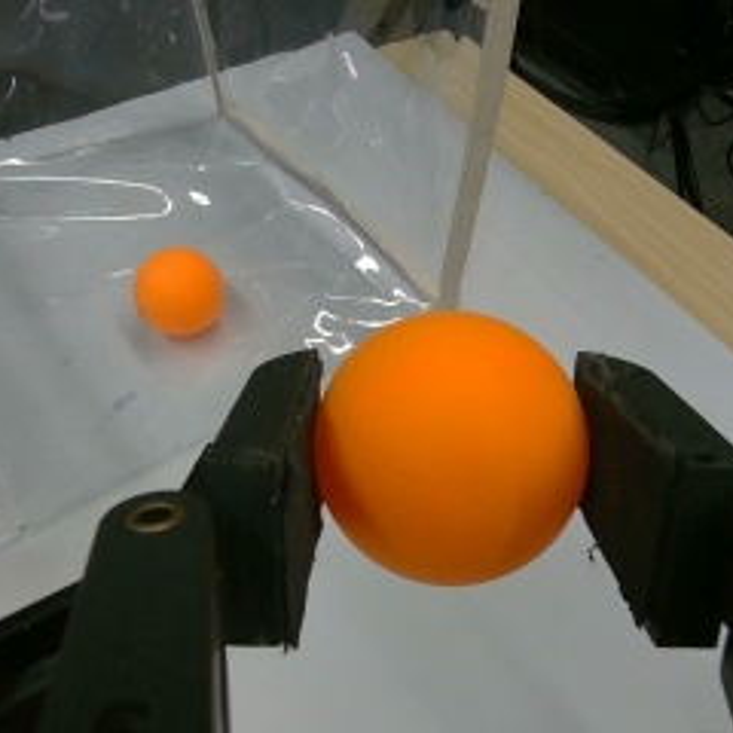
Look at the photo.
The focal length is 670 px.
1. Distance of the smooth orange ball near (181, 279) from the lens (inches)?
11.5
2. 3 inches: is the smooth orange ball near (181, 279) wider than that?
no
